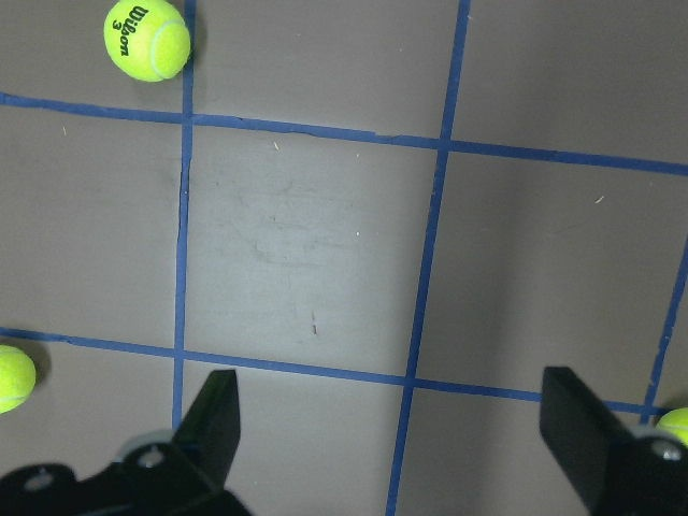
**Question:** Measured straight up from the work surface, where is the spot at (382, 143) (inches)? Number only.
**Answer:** 0.0

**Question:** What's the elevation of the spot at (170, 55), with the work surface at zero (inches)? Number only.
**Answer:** 1.6

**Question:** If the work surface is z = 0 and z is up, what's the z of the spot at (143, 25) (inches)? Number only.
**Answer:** 2.2

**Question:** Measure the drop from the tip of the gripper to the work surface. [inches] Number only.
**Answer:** 12.9

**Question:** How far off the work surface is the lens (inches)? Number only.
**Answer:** 18.6

